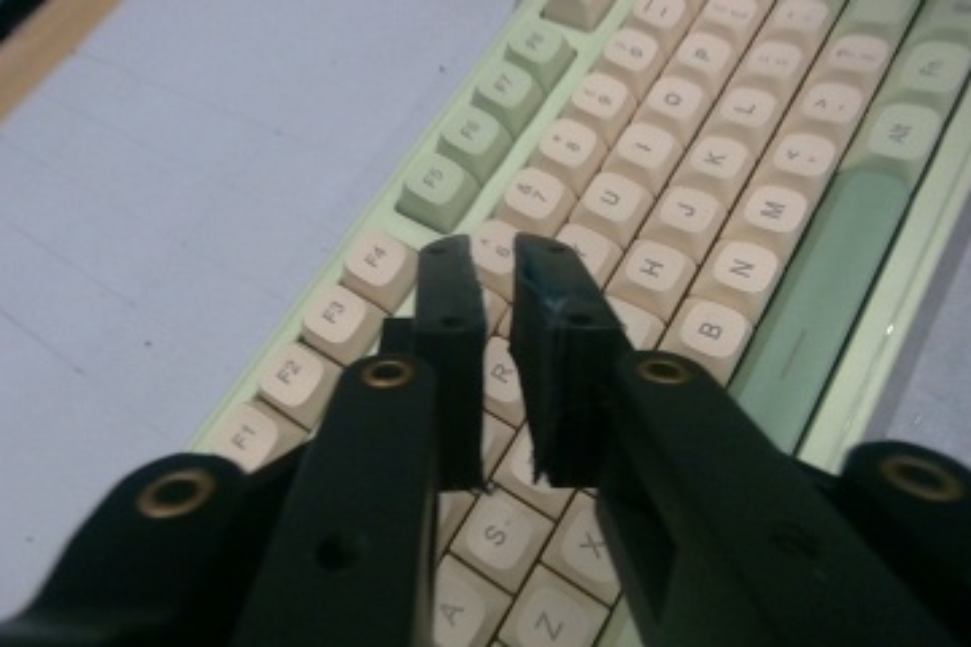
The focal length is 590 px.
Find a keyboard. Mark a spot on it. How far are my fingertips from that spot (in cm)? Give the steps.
Where the fingertips would meet: pixel (487, 298), depth ≈ 10.8 cm
Keyboard: pixel (740, 141), depth ≈ 16.0 cm
Ahead = object depth - fingertip depth = 16.0 - 10.8 = 5.2 cm
Right of the fingertips ≈ 7.2 cm
Down from the fingertips ≈ -4.6 cm
Distance = √(ahead² + right² + down²) = √(5.2² + 7.2² + (-4.6)²) = 10.0 cm
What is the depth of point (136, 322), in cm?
21.8
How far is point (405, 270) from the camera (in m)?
0.16
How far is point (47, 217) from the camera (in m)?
0.25
